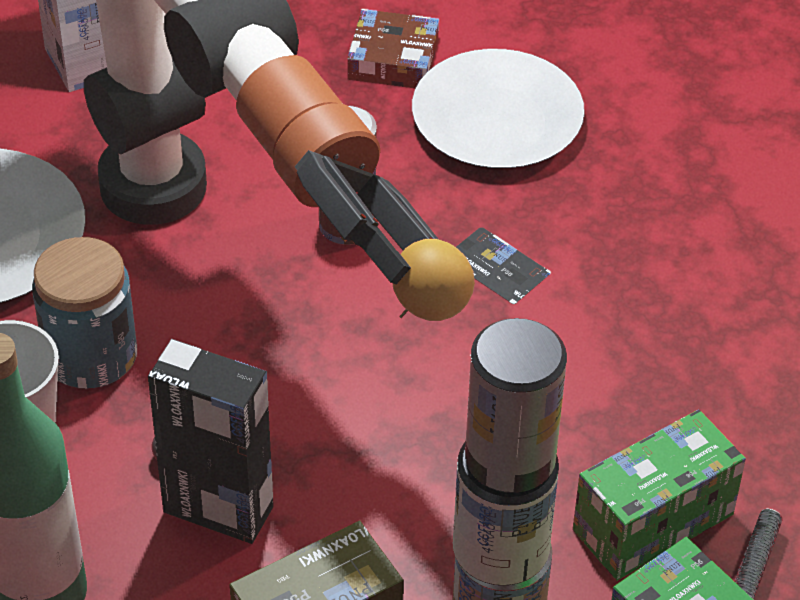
How far off is the jar at [86, 310] from whoever took this picture? 6.0 feet
Please report the distance between the lens and the plate at [498, 108]. 7.0 feet
Work out how far the can at [502, 528] is from the camera's viewpoint. 5.2 feet
depth from camera for the card at [501, 265] 6.6 feet
What's the distance from my viewpoint to the spot at pixel [50, 536]? 5.4 feet
How far from the jar at [86, 310] is the spot at pixel [15, 593]? 0.8 feet
